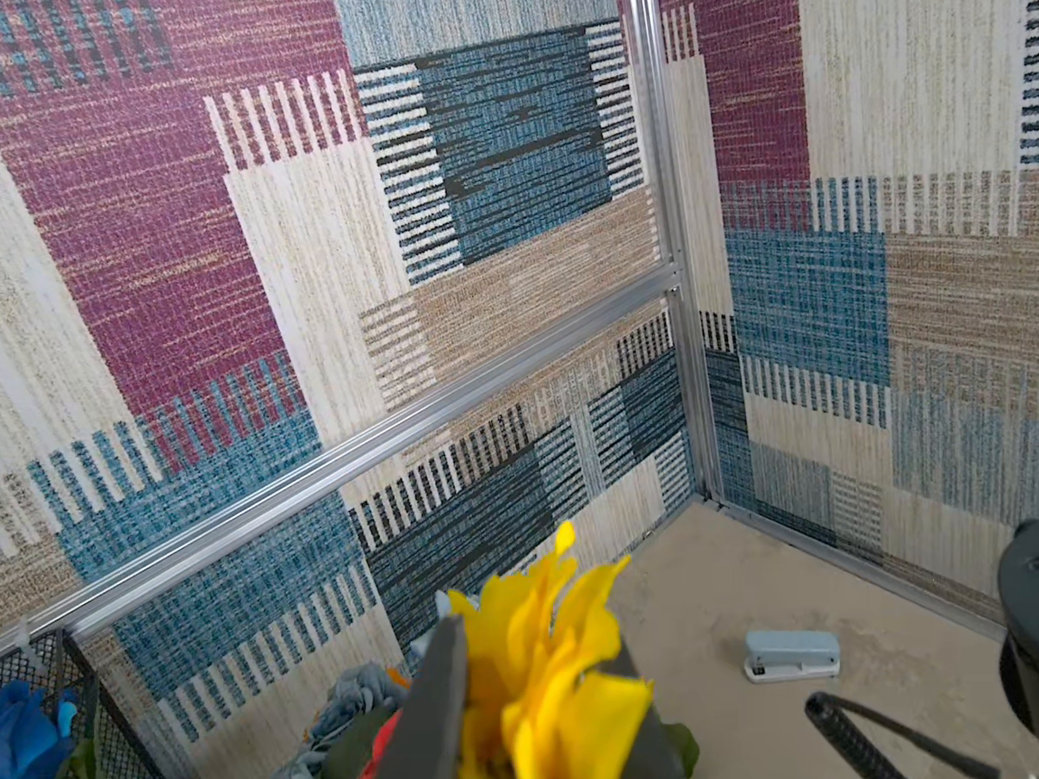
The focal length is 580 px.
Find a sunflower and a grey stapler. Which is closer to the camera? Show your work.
Sunflower: at (556, 713), depth ≈ 7.3 cm
Grey stapler: at (791, 653), depth ≈ 66.9 cm
Comparison: 7.3 < 66.9
Answer: sunflower
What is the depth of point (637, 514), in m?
0.92
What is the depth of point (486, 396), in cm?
69.4
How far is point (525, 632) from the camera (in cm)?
8.5
